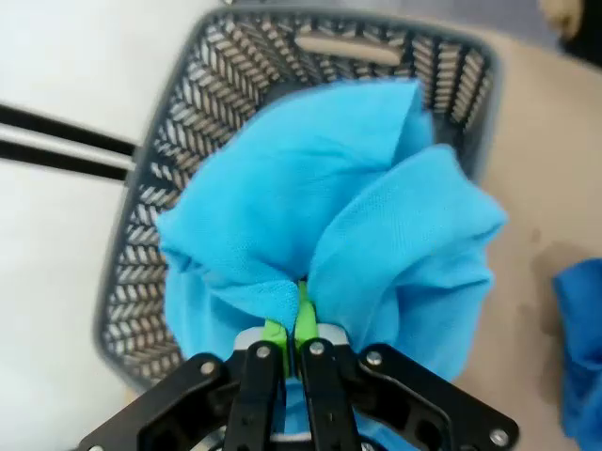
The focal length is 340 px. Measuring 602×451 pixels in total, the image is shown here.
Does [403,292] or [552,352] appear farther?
[552,352]

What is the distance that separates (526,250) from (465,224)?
185 millimetres

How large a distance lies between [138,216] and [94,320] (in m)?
0.098

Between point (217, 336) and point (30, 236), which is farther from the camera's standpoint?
point (30, 236)

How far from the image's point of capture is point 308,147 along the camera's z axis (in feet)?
0.415

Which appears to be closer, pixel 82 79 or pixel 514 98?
pixel 514 98

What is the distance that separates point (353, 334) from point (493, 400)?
0.686ft

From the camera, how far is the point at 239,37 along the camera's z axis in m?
0.239

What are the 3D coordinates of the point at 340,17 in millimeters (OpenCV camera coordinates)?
(22, -135, 186)

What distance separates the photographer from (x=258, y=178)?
0.131 metres

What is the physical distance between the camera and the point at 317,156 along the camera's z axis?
0.127 metres

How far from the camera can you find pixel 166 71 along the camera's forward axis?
0.822 metres

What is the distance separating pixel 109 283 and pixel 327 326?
209 millimetres

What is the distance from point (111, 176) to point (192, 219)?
342mm

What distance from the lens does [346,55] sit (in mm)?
222

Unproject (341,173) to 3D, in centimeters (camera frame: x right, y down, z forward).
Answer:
(1.4, -2.2, 12.7)

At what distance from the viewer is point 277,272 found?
0.431 feet

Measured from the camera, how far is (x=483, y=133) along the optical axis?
0.151m

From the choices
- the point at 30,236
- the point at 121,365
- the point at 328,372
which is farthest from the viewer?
the point at 30,236

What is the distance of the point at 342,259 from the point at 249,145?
0.061 metres

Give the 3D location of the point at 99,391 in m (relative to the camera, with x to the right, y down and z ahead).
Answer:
(-0.470, 0.366, 0.620)

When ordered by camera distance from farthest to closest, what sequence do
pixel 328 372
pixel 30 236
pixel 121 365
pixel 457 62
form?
pixel 30 236, pixel 121 365, pixel 457 62, pixel 328 372

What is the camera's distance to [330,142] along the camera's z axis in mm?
125
